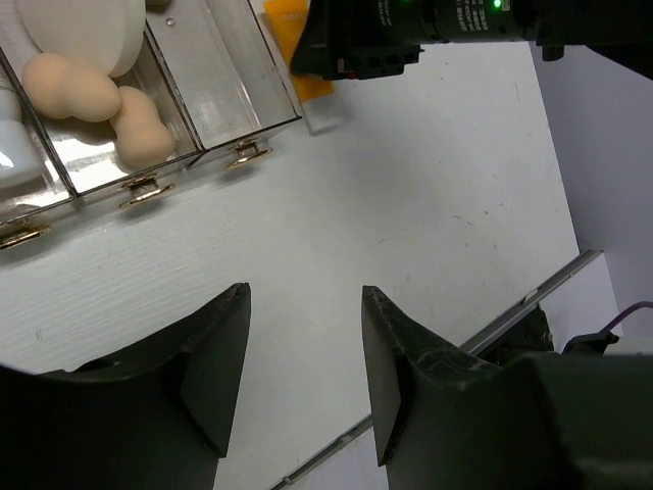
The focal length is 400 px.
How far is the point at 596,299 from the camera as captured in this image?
2.024 feet

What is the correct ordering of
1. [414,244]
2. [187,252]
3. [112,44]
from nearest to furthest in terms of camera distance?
[112,44], [187,252], [414,244]

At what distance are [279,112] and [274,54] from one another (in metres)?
0.05

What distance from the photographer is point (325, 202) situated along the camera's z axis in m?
0.38

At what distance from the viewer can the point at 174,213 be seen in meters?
0.31

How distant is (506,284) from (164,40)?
18.30 inches

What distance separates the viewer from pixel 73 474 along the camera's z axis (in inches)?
2.04

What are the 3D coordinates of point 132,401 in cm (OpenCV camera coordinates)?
(-2.8, 2.3, 6.0)

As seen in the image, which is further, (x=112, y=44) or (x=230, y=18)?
(x=230, y=18)

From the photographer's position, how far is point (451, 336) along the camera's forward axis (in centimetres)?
46.2

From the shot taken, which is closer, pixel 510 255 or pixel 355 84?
pixel 355 84

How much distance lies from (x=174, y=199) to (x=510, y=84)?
460 millimetres

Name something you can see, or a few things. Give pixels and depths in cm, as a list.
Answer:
- sponges [74,86]: 24.0 cm

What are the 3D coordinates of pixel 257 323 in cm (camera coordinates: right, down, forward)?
(-5.3, 6.4, 34.6)

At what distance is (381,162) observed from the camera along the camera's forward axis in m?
0.41

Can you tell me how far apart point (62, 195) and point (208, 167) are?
0.11m

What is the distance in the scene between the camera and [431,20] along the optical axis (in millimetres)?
233

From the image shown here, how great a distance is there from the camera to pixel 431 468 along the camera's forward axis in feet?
0.21
